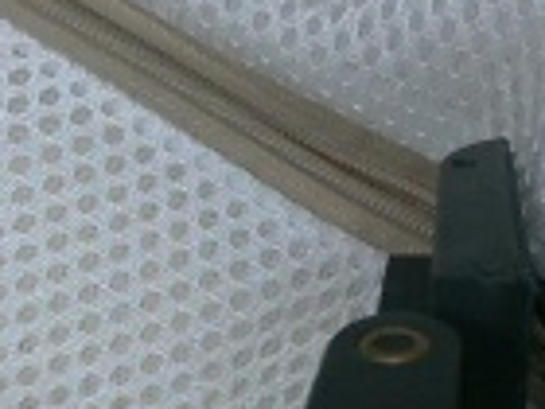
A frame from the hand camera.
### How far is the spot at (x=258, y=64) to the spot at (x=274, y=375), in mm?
Approx. 41 mm

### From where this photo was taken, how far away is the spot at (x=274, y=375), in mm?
Approx. 107 mm

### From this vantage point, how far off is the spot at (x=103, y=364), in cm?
Approx. 11.1 cm

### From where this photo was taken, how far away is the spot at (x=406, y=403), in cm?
Approx. 6.3 cm

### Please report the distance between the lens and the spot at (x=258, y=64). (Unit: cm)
Approx. 11.6 cm

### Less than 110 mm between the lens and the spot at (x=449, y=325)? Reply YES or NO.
YES

